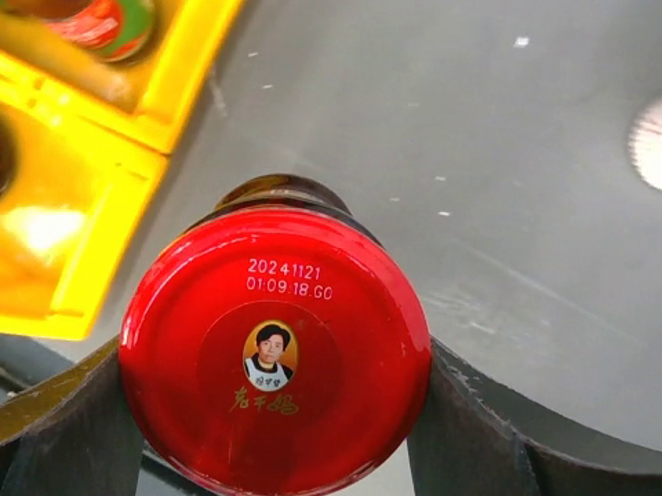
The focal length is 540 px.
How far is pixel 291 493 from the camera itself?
11.6cm

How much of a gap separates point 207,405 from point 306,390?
0.021 meters

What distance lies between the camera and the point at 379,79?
0.324m

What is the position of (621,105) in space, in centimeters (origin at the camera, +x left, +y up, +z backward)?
(-16.5, 8.1, -32.1)

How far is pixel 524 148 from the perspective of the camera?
0.324 metres

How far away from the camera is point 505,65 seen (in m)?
0.322

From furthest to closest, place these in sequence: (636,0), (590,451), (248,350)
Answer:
1. (636,0)
2. (248,350)
3. (590,451)

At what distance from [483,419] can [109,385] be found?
0.232 ft

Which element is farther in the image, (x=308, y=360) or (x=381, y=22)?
(x=381, y=22)

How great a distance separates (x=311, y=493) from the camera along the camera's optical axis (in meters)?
0.117

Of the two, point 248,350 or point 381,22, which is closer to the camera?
point 248,350

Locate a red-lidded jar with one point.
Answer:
(273, 341)

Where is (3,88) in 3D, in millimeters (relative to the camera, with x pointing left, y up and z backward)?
(159, 78, -252)

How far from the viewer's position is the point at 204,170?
32.9 centimetres

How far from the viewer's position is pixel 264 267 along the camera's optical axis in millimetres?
108

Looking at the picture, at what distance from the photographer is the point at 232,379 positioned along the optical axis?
11.1 cm

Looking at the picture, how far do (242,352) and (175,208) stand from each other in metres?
0.239

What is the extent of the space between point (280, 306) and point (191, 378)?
0.025 meters
